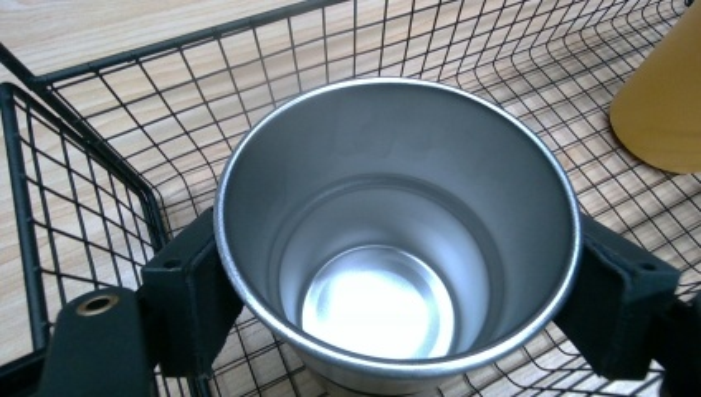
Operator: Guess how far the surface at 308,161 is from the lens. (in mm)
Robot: 91 mm
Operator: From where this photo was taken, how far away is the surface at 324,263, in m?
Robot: 0.116 m
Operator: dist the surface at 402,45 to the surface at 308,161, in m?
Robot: 0.158 m
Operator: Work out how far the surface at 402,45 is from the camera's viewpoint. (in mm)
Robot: 218 mm
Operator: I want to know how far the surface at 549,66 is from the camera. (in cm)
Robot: 21.4 cm
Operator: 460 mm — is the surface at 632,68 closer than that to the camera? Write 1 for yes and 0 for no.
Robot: 1
